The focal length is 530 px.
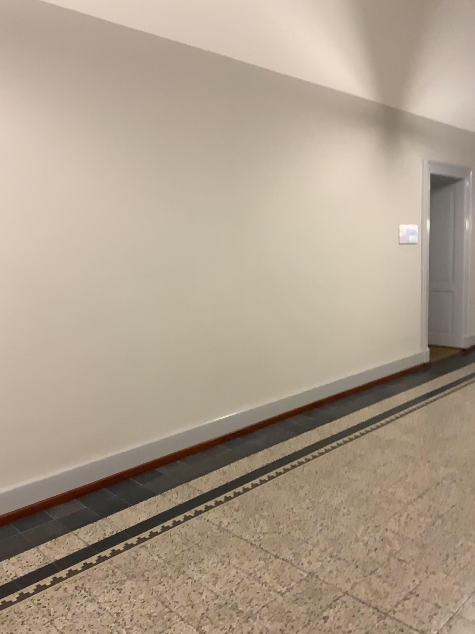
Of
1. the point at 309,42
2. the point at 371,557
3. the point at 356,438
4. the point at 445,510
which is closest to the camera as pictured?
the point at 371,557

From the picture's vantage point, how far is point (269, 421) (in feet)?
15.4

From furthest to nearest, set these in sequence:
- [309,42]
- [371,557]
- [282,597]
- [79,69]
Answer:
[309,42]
[79,69]
[371,557]
[282,597]

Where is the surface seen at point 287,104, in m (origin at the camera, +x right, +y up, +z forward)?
(0.44, 1.80, 4.60)

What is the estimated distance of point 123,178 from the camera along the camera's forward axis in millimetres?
3510

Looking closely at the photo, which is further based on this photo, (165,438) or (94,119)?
(165,438)

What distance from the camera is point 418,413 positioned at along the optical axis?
15.4 feet

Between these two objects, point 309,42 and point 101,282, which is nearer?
point 101,282

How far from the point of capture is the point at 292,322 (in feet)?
15.7

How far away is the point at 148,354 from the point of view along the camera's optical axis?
3732mm

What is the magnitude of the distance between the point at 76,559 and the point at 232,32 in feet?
12.4

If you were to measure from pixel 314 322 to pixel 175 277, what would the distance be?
166 cm

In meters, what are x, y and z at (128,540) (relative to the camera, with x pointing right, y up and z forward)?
(-0.57, -1.22, 2.80)

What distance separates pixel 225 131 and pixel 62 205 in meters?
1.55

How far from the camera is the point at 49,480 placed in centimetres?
322

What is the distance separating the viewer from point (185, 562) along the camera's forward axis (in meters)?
2.60

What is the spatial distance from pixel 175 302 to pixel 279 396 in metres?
1.45

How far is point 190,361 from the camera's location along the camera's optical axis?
402 cm

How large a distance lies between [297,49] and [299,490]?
367cm

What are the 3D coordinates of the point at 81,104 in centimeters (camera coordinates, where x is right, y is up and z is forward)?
(-96, 128, 326)

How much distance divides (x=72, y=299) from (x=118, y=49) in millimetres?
1653

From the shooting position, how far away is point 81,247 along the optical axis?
3320 mm

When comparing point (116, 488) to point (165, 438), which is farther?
point (165, 438)
